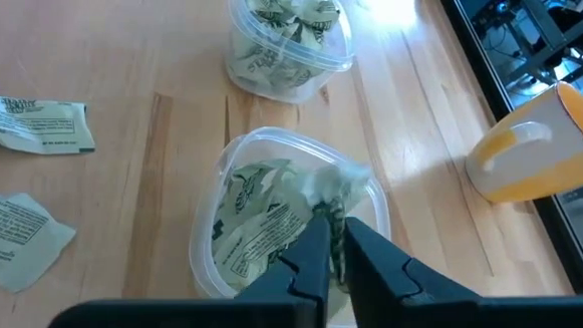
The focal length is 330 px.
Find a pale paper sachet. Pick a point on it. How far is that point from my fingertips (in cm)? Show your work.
Where the fingertips would meet: at (344, 234), depth ≈ 10.9 cm
Pale paper sachet: at (31, 239), depth ≈ 13.3 cm
Forward = object depth - fingertip depth = 13.3 - 10.9 = 2.4 cm
Right of the fingertips ≈ -12.6 cm
Down from the fingertips ≈ 0.6 cm
Distance = √(forward² + right² + down²) = √(2.4² + (-12.6)² + 0.6²) = 12.8 cm
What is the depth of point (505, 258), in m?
0.30
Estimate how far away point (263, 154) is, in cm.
15.9
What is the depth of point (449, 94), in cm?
39.9
